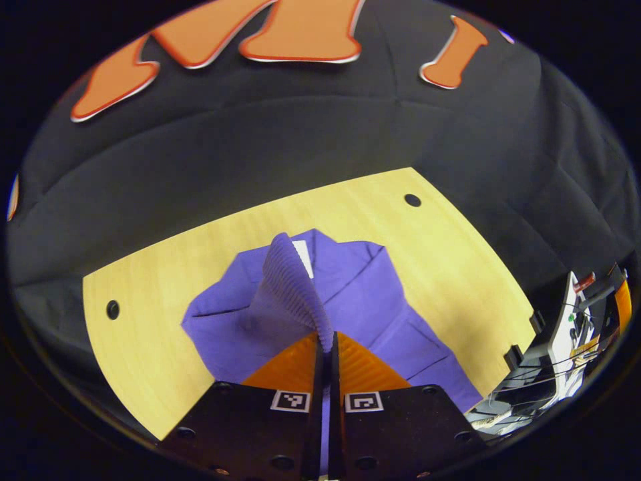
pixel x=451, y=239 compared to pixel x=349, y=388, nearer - Pixel x=349, y=388.
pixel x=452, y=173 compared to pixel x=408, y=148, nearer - Pixel x=408, y=148.
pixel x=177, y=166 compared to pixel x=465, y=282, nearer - Pixel x=177, y=166.
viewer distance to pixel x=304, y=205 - 562 millimeters.
